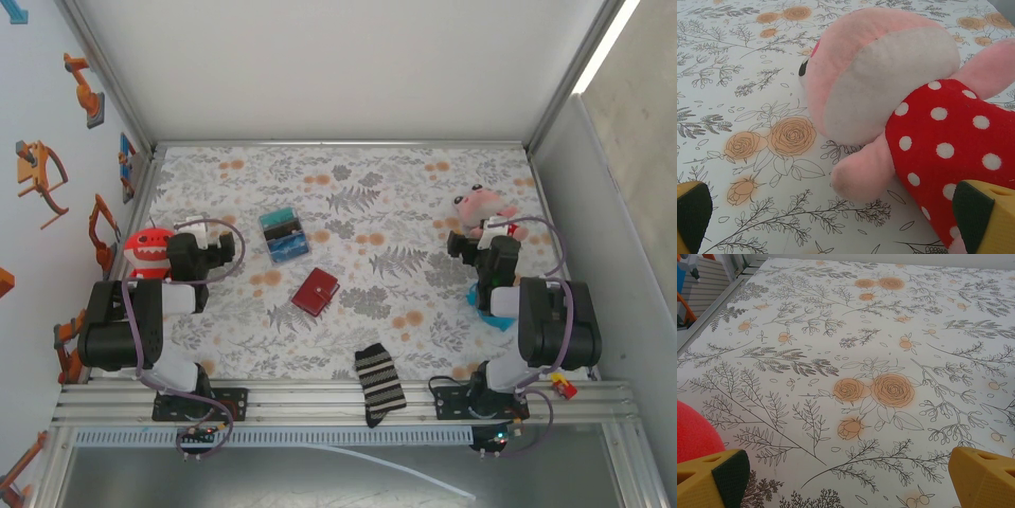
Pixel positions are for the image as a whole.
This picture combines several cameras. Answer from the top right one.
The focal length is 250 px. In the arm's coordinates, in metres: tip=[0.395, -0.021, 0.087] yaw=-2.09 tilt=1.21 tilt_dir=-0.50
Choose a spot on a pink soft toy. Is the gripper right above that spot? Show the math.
Pink soft toy: at (880, 80)
Spot straight below the gripper: (840, 244)
Error right in the image ≈ 0.028 m
Error up in the image ≈ 0.069 m
Image right, in the arm's axes = (cos(yaw), sin(yaw)) = (cos(-2.09), sin(-2.09)) = (-0.496, -0.868)
Image up, in the arm's axes = (-sin(yaw), cos(yaw)) = (0.868, -0.496)
Move = error right × image right + error up × image up = 0.028 × (-0.496, -0.868) + 0.069 × (0.868, -0.496) = (0.046, -0.059) m
New position = tip + move = (0.395, -0.021) + (0.046, -0.059) = (0.441, -0.080) m
Distance to move = √(0.046² + (-0.059)²) = 0.075 m
Lined up (within 0.02 m)? 0.075 ≥ 0.02, so no
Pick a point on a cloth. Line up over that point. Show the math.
Cloth: at (724, 49)
Spot straight below the gripper: (840, 244)
Error right in the image ≈ -0.131 m
Error up in the image ≈ 0.206 m
Image right, in the arm's axes = (cos(yaw), sin(yaw)) = (cos(-2.09), sin(-2.09)) = (-0.496, -0.868)
Image up, in the arm's axes = (-sin(yaw), cos(yaw)) = (0.868, -0.496)
Move = error right × image right + error up × image up = -0.131 × (-0.496, -0.868) + 0.206 × (0.868, -0.496) = (0.244, 0.012) m
New position = tip + move = (0.395, -0.021) + (0.244, 0.012) = (0.639, -0.009) m
Distance to move = √(0.244² + 0.012²) = 0.244 m
Lined up already (within 0.02 m)? 0.244 ≥ 0.02, so no
